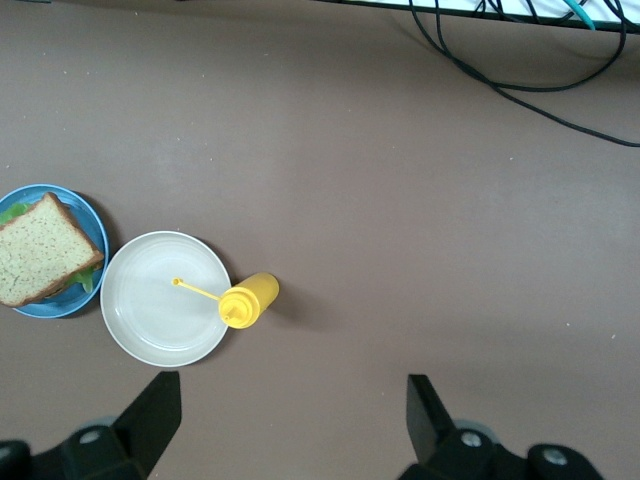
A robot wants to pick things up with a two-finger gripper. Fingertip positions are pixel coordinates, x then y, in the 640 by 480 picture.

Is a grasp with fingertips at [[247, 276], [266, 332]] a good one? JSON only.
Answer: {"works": false, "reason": "slips"}

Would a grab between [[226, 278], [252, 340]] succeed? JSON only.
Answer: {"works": true}

